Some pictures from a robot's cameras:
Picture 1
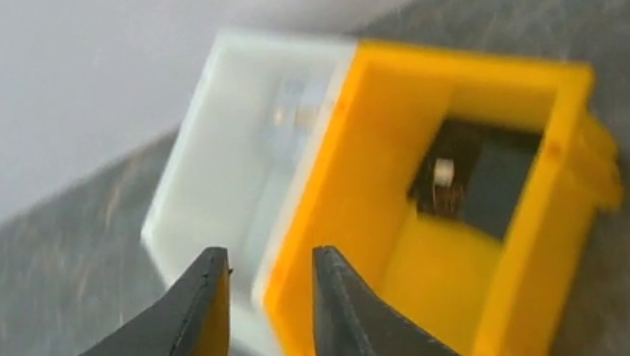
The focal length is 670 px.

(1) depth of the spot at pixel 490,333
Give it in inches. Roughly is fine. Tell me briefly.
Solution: Close to 10in.
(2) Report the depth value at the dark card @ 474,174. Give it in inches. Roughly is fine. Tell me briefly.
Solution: 14in from the camera.
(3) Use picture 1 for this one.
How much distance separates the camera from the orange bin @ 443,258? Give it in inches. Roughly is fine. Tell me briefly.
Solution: Approximately 14in.
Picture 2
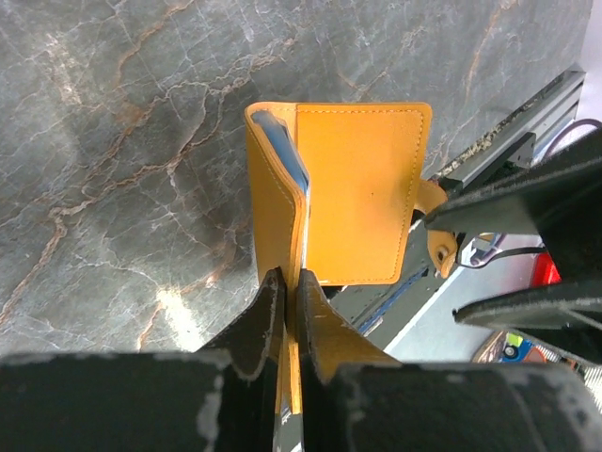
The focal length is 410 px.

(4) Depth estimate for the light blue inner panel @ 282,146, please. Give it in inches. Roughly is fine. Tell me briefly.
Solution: Somewhere near 5in.
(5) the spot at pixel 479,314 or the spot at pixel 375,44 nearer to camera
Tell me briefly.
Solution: The spot at pixel 479,314 is nearer the lens.
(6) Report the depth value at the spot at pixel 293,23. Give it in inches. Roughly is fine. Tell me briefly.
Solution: It's about 8in away.
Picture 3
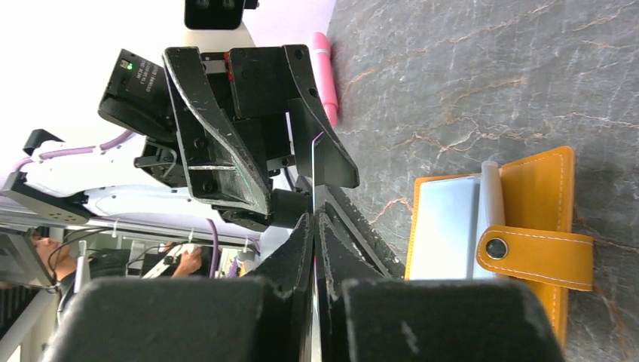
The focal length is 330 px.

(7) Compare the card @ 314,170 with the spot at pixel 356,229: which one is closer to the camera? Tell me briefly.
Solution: Looks like the card @ 314,170.
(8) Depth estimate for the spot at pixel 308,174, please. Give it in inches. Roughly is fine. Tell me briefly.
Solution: 10in, roughly.
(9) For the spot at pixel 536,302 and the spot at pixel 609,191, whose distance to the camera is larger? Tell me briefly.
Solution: The spot at pixel 609,191.
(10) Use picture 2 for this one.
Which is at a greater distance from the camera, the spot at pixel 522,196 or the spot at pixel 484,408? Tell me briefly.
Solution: The spot at pixel 522,196 is deeper.
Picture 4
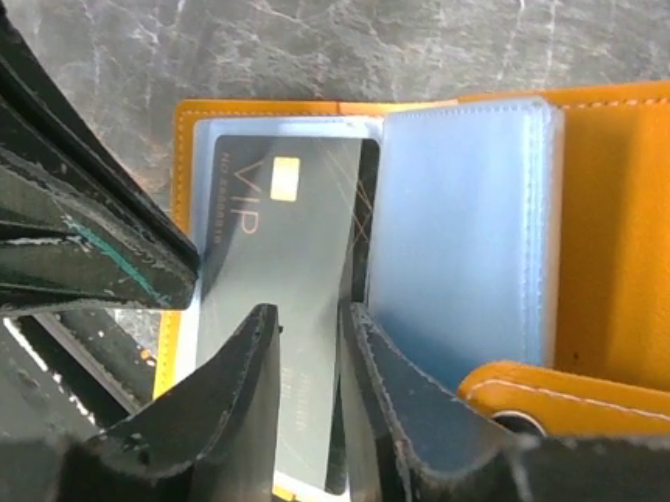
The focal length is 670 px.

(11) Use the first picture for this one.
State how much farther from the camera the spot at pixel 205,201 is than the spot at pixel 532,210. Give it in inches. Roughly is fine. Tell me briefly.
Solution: Depth difference is 7in.
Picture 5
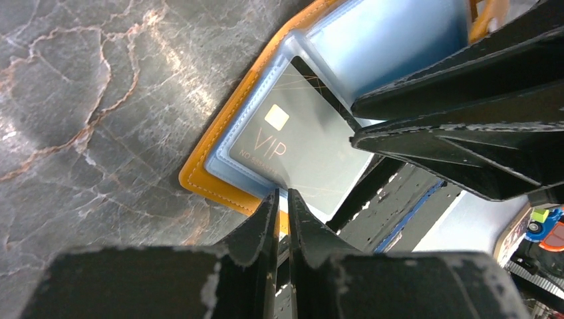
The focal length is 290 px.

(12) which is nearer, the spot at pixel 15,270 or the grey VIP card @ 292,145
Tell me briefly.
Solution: The spot at pixel 15,270, by the look of it.
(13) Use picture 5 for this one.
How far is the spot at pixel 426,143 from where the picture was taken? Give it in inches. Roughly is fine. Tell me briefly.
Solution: Maybe 5in.
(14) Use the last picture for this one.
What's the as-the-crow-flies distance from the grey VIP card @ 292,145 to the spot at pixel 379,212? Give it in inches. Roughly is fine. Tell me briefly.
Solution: approx 5in
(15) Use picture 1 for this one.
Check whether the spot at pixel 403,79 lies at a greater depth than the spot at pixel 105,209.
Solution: no
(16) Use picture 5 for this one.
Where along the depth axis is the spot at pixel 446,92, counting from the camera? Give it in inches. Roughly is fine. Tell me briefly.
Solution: About 5in.
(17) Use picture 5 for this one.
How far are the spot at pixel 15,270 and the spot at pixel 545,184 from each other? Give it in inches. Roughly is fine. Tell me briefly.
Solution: About 8in apart.
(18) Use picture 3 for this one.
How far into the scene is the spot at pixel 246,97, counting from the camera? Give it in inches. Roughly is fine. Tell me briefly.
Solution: Depth: 9in.
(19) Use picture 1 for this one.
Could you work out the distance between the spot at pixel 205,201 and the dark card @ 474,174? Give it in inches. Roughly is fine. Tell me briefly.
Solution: That's roughly 7in.
